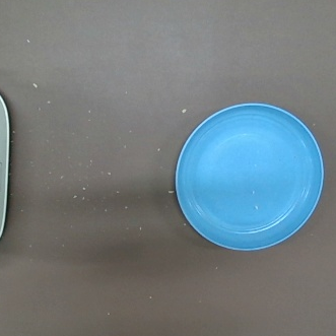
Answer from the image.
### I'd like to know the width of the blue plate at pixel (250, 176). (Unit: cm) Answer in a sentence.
Side to side, the width of the blue plate at pixel (250, 176) is about 20.1 cm.

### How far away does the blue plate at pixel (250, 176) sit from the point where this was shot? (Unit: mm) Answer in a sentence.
Along the camera's viewing axis, the blue plate at pixel (250, 176) is 544 mm out.

